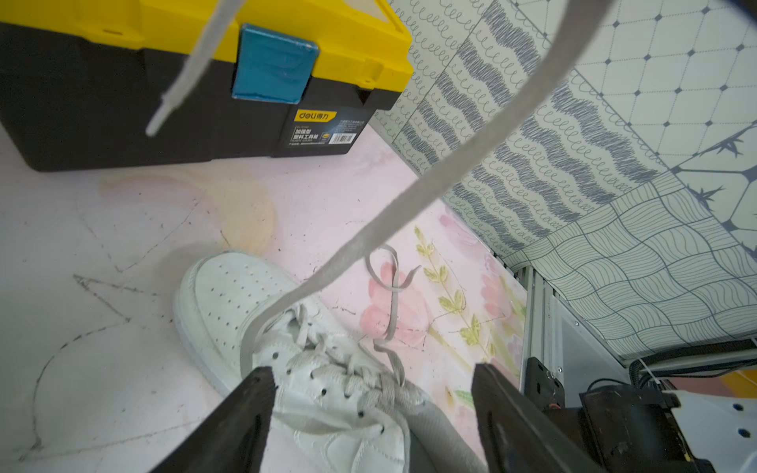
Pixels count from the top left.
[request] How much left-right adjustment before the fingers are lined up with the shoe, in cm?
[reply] 1.2 centimeters left
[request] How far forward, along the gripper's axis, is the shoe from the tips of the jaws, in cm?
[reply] 3.5 centimeters
